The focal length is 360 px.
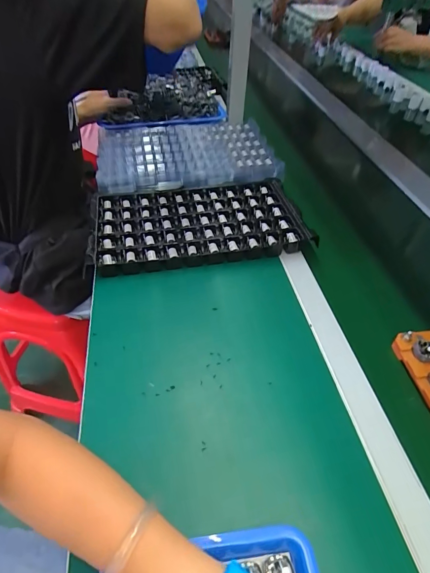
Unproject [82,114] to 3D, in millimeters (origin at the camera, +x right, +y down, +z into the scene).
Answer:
(-294, -382, 797)

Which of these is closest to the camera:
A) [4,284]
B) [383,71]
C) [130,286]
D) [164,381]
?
[164,381]

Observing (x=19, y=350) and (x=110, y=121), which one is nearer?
(x=110, y=121)

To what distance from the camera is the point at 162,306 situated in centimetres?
50.7

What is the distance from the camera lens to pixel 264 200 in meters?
0.66

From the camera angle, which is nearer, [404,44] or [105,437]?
[105,437]

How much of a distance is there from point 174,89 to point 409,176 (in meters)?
1.00

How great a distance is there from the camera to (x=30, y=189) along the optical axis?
28.18 inches

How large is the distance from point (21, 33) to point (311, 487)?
2.152ft

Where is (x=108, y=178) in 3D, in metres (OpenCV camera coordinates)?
(-0.197, -0.199, 0.661)

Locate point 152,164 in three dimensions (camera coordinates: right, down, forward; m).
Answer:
(-0.122, -0.237, 0.696)

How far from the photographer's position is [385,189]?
1733 millimetres

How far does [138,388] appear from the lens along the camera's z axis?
42.3 centimetres

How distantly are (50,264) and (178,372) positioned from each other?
0.38 meters

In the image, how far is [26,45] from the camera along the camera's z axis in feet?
1.60

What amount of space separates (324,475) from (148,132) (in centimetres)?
73.2

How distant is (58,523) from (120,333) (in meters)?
0.25

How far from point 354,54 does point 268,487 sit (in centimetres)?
162.6

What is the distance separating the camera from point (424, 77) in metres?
1.45

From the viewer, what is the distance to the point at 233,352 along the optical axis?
0.46m

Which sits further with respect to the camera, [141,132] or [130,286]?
[141,132]

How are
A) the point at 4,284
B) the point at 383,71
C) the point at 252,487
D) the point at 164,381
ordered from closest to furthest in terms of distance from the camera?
the point at 252,487 → the point at 164,381 → the point at 4,284 → the point at 383,71

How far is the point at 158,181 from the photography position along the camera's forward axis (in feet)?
2.23
